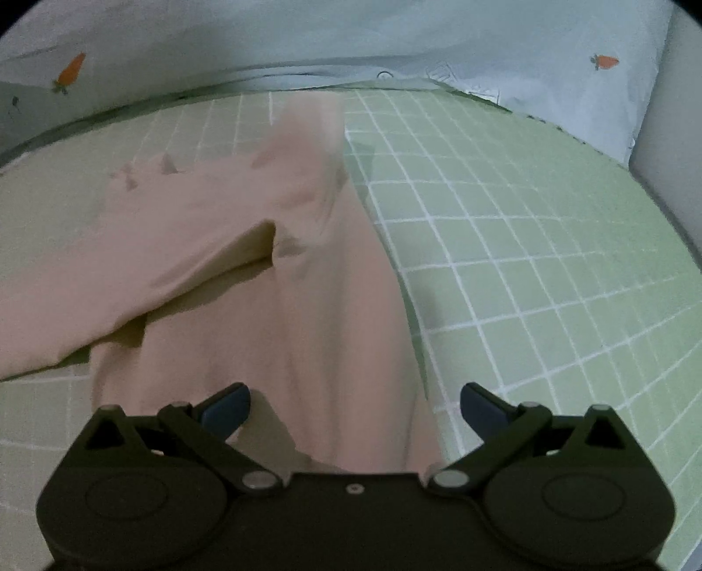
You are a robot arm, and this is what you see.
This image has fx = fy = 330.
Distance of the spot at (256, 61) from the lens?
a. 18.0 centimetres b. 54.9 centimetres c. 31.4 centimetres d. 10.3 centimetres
c. 31.4 centimetres

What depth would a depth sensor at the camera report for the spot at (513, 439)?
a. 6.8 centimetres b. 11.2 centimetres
a. 6.8 centimetres

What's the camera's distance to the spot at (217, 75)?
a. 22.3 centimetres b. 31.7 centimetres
b. 31.7 centimetres

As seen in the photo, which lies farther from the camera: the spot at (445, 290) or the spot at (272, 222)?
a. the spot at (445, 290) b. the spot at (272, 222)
a. the spot at (445, 290)

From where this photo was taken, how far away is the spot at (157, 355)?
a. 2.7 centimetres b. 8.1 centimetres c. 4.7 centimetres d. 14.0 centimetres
d. 14.0 centimetres

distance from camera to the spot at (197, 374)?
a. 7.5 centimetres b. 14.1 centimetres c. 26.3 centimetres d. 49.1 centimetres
b. 14.1 centimetres

